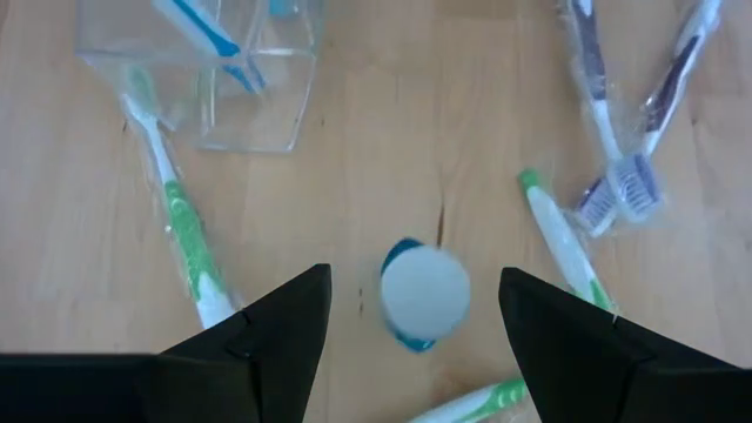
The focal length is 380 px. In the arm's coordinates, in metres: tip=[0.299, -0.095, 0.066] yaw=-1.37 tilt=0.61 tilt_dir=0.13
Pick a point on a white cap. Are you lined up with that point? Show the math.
White cap: pixel (424, 293)
Spot straight below the gripper: (414, 281)
Offset right in the image ≈ 0.000 m
Offset up in the image ≈ -0.004 m
Image right, in the arm's axes = (cos(yaw), sin(yaw)) = (cos(-1.37), sin(-1.37)) = (0.199, -0.980)
Image up, in the arm's axes = (-sin(yaw), cos(yaw)) = (0.980, 0.199)
Move = offset right × image right + offset up × image up = 0.000 × (0.199, -0.980) + (-0.004) × (0.980, 0.199) = (-0.004, -0.001) m
New position = tip + move = (0.299, -0.095) + (-0.004, -0.001) = (0.295, -0.096) m
Distance to move = √((-0.004)² + (-0.001)²) = 0.004 m
Lined up (within 0.02 m)? 0.004 < 0.02, so yes
